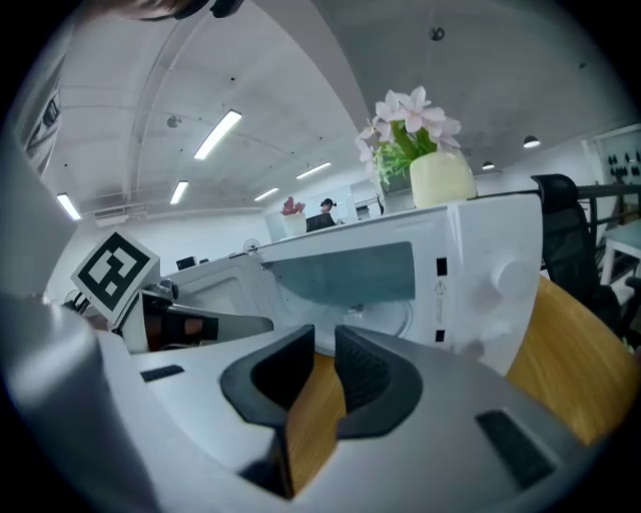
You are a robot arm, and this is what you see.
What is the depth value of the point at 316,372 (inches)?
around 9.6 inches
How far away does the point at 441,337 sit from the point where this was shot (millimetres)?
around 160 millimetres
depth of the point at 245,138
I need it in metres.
around 2.498 metres
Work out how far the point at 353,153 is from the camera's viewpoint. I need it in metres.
around 3.915 metres
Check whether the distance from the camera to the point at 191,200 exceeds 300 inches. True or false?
false
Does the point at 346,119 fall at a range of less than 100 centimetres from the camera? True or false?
false
